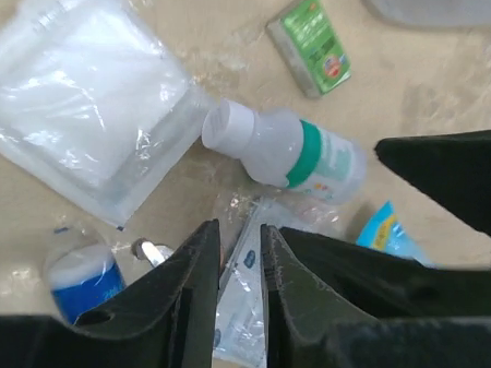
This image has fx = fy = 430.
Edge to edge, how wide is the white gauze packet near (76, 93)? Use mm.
90
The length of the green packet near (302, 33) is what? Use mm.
59
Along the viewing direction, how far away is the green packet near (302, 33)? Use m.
0.27
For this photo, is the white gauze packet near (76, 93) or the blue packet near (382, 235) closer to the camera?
white gauze packet
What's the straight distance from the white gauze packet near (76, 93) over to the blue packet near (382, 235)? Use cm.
24
